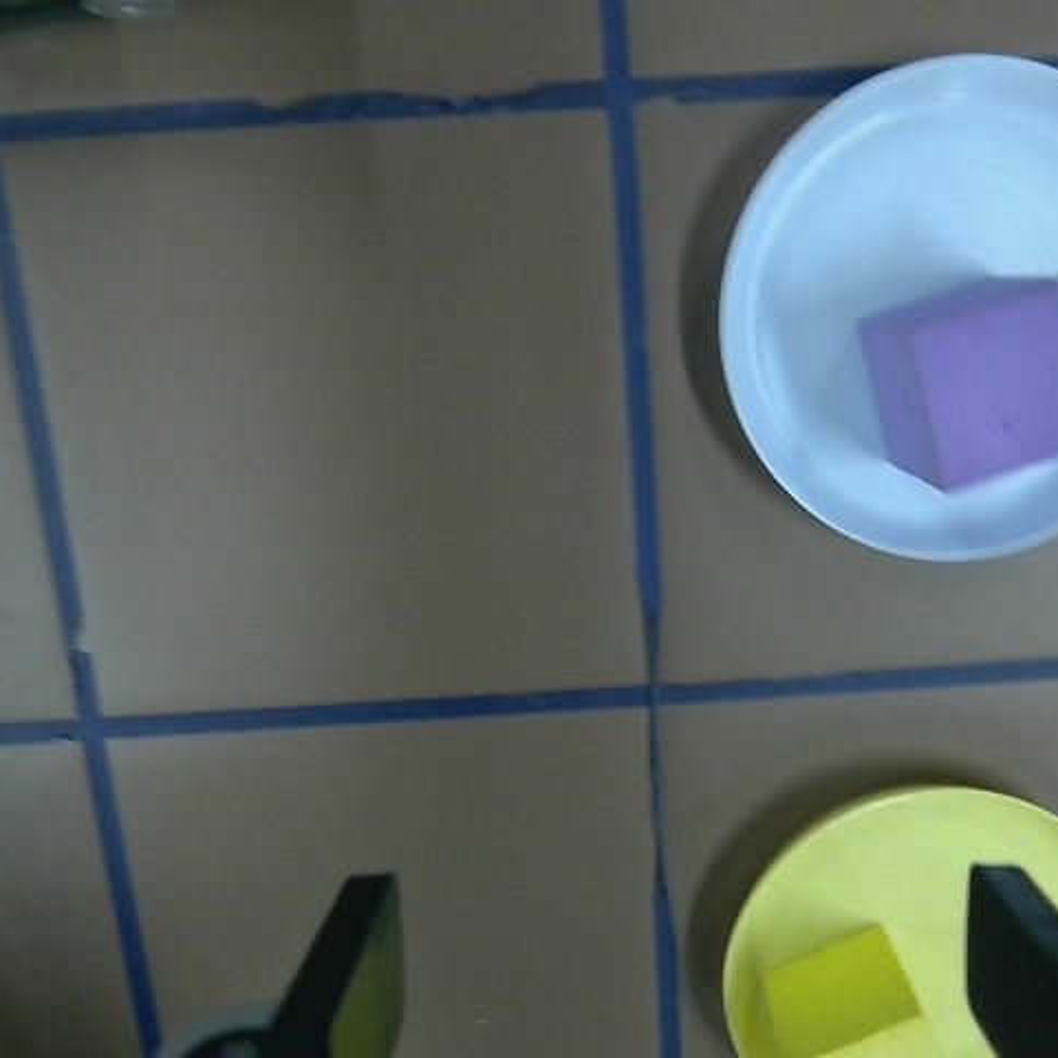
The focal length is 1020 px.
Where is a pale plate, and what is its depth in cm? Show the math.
Pixel: (840, 243)
Edge pixels: (963, 56), (963, 556)
Span in the image = 556 − 56 = 500 px
Actual span ≈ 19.0 cm
Depth = focal length × actual span / span in the image = 1020 × 19.0 / 500 = 38.8 cm
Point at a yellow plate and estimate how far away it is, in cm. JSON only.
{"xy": [931, 882], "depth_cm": 45.6}
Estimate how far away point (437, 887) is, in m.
0.454
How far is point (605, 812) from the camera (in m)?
0.448
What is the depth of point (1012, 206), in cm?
39.3
